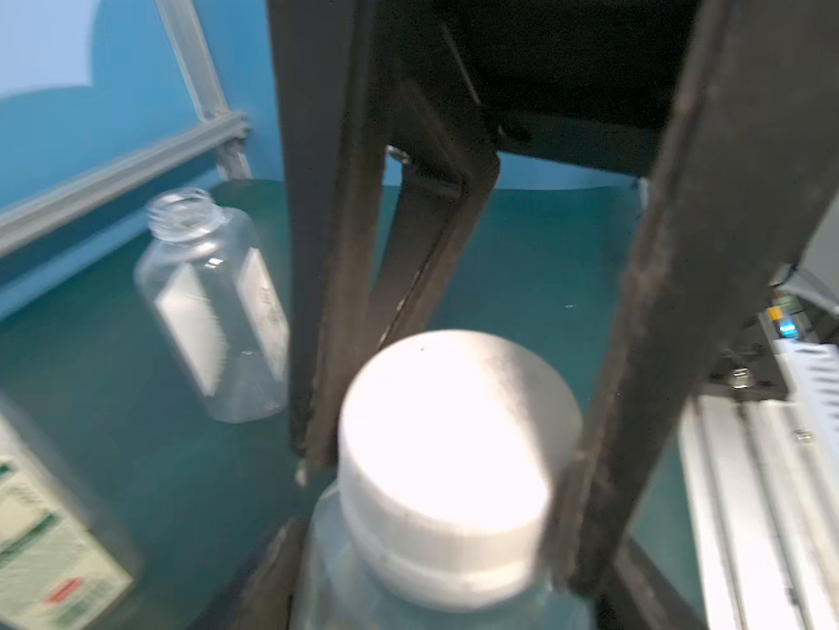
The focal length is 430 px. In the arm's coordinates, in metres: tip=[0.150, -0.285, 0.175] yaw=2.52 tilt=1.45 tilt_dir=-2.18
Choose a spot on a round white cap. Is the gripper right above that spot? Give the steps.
Round white cap: pixel (451, 447)
Going straight down, the gripper lands at: (452, 524)
Error right in the image ≈ 0.003 m
Error up in the image ≈ -0.010 m (measured in the arm's xy plane; from this camera angle, the point appears above the landing spot)
Image right, in the arm's axes = (cos(yaw), sin(yaw)) = (cos(2.52), sin(2.52)) = (-0.813, 0.582)
Image up, in the arm's axes = (-sin(yaw), cos(yaw)) = (-0.582, -0.813)
Move = error right × image right + error up × image up = 0.003 × (-0.813, 0.582) + (-0.010) × (-0.582, -0.813) = (0.003, 0.010) m
Target = tip + move = (0.150, -0.285) + (0.003, 0.010) = (0.153, -0.275) m
Length of the move = √(0.003² + 0.010²) = 0.010 m
Lined up (within 0.02 m)? 0.010 < 0.02, so yes
